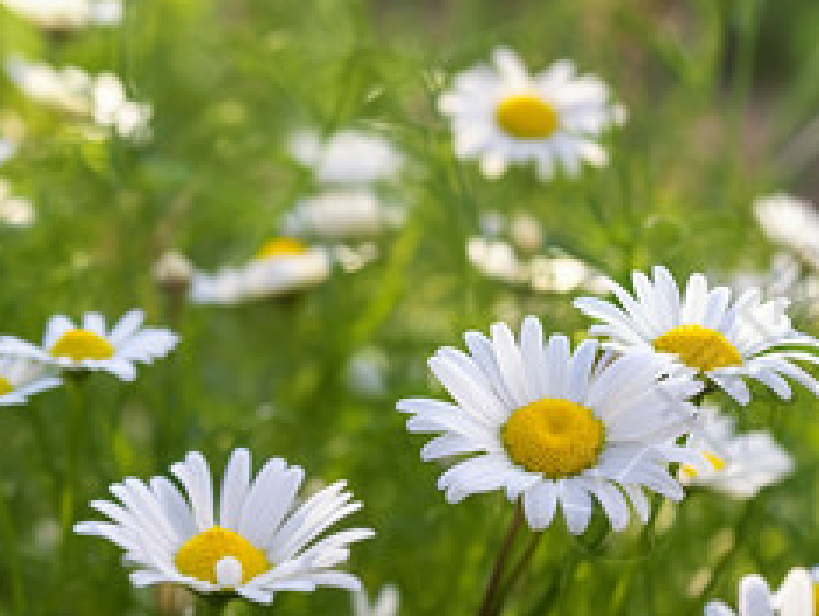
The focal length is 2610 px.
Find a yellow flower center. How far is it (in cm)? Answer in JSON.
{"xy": [554, 439], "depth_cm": 35.2}
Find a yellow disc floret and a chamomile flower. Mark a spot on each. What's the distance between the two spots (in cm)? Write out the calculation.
Yellow disc floret: at (218, 551), depth ≈ 35.6 cm
Chamomile flower: at (554, 425), depth ≈ 35.5 cm
Difference across the image ≈ 4.9 cm
Depth difference = 35.6 - 35.5 = 0.1 cm
Distance = sqrt(difference across the image^2 + depth difference^2) = sqrt(4.9^2 + 0.1^2) = 4.9 cm
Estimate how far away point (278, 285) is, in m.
0.512
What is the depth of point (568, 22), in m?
0.675
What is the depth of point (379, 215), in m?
0.611
